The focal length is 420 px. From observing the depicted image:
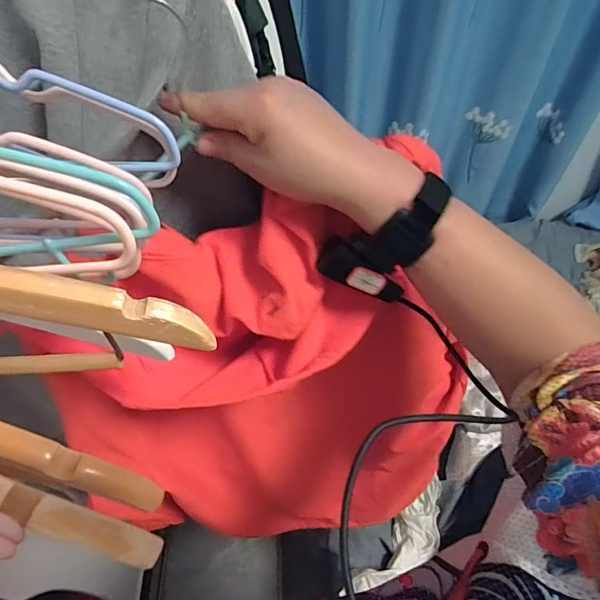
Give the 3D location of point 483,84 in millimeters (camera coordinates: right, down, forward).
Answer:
(528, -613, 1337)

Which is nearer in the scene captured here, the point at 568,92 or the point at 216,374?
the point at 216,374

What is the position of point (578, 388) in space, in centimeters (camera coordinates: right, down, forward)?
(18.8, 6.2, 28.8)

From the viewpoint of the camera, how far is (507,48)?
4.131 ft

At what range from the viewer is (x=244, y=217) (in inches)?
15.28

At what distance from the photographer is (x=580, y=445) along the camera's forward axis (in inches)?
10.23

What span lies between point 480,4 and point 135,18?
120.5 cm

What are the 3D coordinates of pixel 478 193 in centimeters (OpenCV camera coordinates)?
(66.6, -38.7, 168.2)

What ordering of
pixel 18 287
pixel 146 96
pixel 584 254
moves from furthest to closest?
pixel 584 254 → pixel 146 96 → pixel 18 287

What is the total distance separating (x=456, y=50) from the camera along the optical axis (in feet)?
4.13

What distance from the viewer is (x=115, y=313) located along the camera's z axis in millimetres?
186

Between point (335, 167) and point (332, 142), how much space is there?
1.5cm

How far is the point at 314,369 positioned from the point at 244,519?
1.488 ft

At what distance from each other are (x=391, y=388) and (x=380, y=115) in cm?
108.6

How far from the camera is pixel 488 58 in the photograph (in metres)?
1.28

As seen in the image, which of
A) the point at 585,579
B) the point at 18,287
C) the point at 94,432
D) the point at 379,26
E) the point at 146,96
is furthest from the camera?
the point at 379,26

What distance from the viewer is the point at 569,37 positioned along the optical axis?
1296mm

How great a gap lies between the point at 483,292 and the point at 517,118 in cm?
133.0

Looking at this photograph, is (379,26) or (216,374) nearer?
(216,374)

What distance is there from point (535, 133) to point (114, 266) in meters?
1.64

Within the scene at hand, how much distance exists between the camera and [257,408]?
543 mm

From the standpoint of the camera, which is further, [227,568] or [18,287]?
[227,568]

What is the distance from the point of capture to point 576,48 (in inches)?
51.57
